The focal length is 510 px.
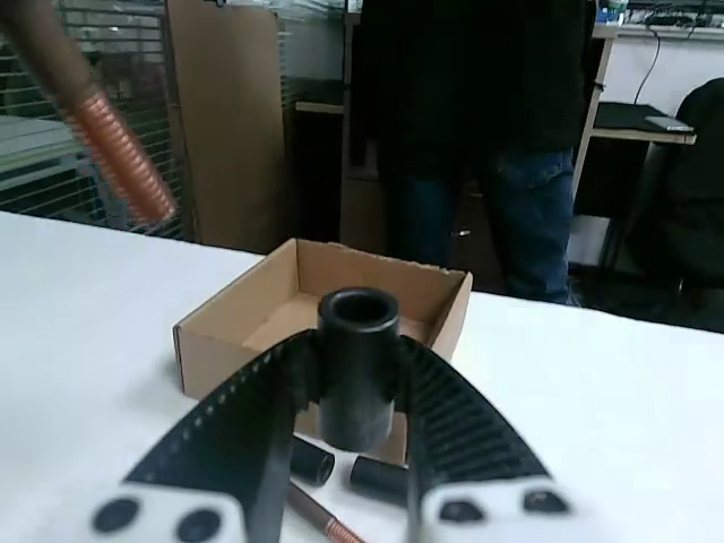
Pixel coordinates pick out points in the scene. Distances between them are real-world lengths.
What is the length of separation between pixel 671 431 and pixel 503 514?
0.292 metres

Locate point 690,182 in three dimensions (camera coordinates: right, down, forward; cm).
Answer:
(103.0, -28.9, 165.3)

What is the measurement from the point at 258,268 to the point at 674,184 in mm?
1696

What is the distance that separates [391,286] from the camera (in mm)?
436

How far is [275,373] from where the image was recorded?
0.114 m

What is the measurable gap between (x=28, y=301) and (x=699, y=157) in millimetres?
1840

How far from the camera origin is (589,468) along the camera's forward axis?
0.926ft

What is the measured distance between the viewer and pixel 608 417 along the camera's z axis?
12.55 inches

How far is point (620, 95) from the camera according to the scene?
2.005 metres

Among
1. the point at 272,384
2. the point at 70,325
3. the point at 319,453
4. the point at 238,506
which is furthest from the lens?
the point at 70,325

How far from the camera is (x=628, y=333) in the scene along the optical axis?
0.405 m

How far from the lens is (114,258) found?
0.475 metres

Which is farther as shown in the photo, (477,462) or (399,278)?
(399,278)

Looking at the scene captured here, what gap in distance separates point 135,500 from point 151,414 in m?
0.246

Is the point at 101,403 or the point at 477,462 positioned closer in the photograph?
the point at 477,462

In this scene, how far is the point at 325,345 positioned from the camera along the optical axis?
0.400 ft

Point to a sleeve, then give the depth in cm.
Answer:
(359, 367), 12.0 cm

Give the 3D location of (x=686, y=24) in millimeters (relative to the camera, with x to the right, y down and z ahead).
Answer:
(1132, -892, 1832)
